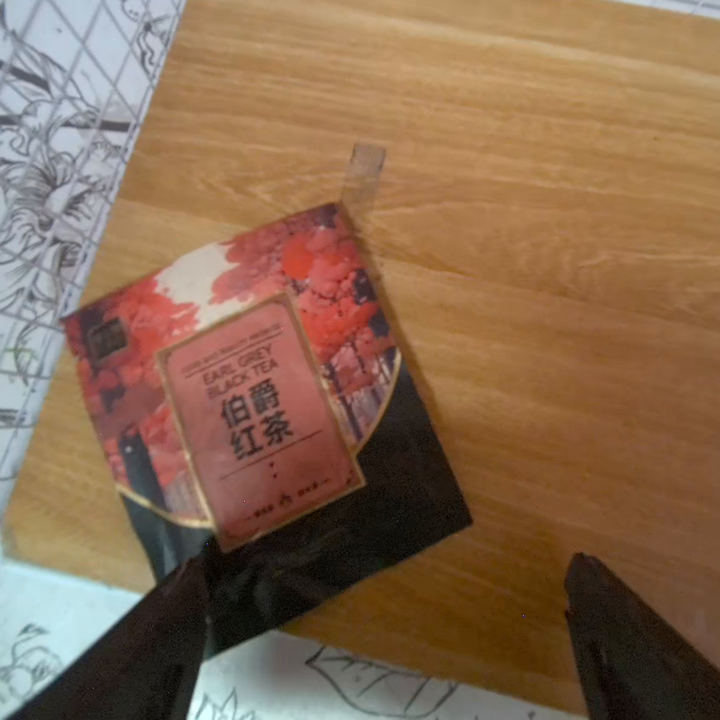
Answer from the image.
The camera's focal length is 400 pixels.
Q1. What would you say the width of the red-labelled tea bag is in cm?
A1. 3.8 cm.

Q2. What depth does the camera see the red-labelled tea bag at in cm?
A2. 10.1 cm.

